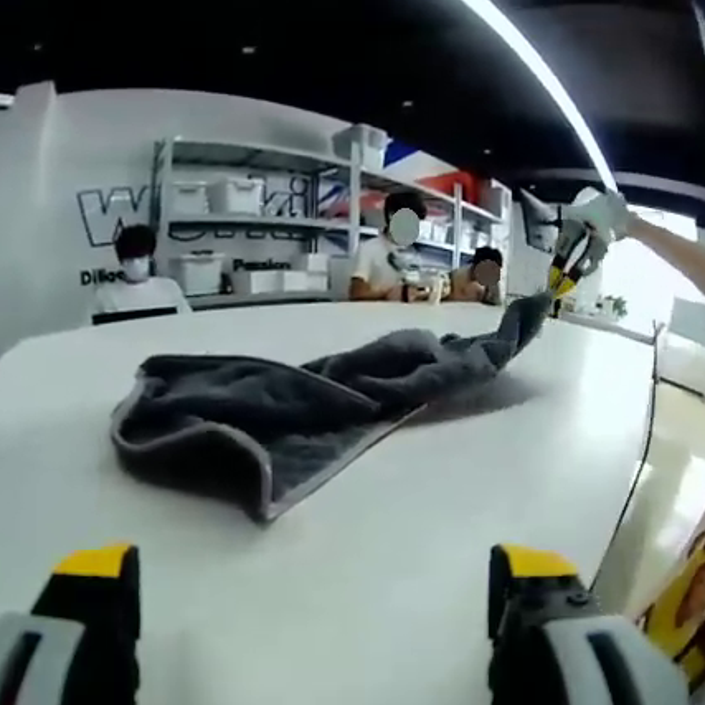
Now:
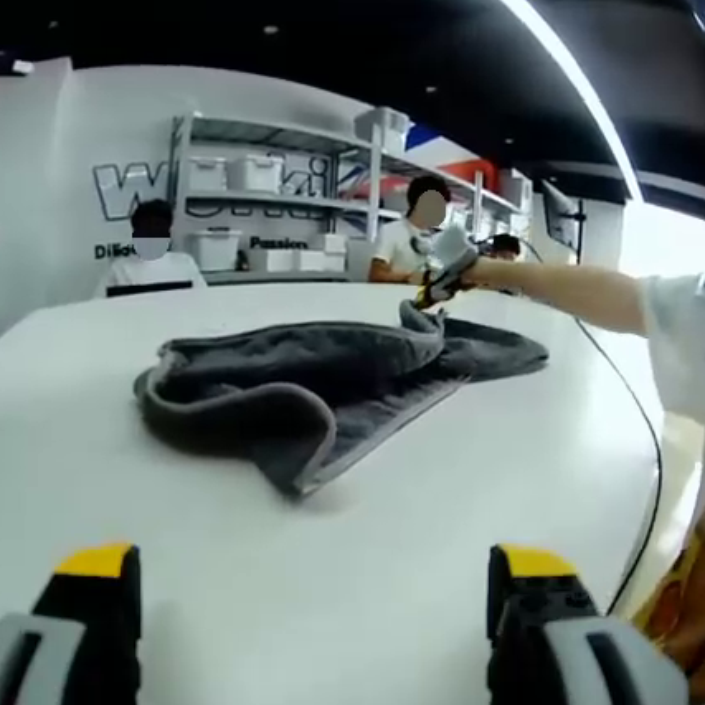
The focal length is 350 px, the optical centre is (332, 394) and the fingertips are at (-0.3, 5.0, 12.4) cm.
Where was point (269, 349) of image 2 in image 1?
[235, 381]
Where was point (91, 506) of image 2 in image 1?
[72, 532]
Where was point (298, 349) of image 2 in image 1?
[259, 382]
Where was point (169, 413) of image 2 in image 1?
[129, 451]
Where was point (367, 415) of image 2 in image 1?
[334, 436]
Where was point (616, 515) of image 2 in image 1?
[593, 516]
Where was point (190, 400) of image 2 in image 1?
[155, 434]
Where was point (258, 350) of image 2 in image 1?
[224, 381]
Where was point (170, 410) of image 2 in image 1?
[130, 449]
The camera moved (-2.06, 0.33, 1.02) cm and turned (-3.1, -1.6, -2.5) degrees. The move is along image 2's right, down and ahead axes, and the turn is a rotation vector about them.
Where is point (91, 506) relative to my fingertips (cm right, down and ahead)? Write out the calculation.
Match in image 1: (72, 532)
Lens distortion: too large to triangulate
Depth by eye ≈ 16.7 cm
Right of the camera ≈ -14.7 cm
Down from the camera ≈ 6.8 cm
Offset = (right, down, depth) - fingertips = (-14.7, 6.8, 16.7) - (-0.3, 5.0, 12.4) = (-14.4, 1.8, 4.3) cm
Between the fingers? no
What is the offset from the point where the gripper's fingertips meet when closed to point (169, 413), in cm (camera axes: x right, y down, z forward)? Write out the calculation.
Match in image 1: (129, 451)
Lens distortion: too large to triangulate
Depth by eye ≈ 22.7 cm
Right of the camera ≈ -11.5 cm
Down from the camera ≈ 1.4 cm
Offset = (right, down, depth) - fingertips = (-11.5, 1.4, 22.7) - (-0.3, 5.0, 12.4) = (-11.2, -3.6, 10.3) cm
Between the fingers? no
